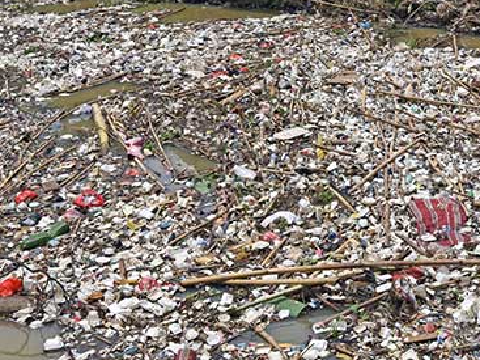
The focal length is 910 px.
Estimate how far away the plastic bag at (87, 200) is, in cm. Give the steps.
Edge pixels: (73, 203), (104, 197)
True size ≈ 37.5 cm
Size in pixels = √((104 - 73)² + (203 - 197)²) = 32 px
Depth = focal length · true size / size in pixels = 910 · 37.5 / 32 = 1066.4 cm
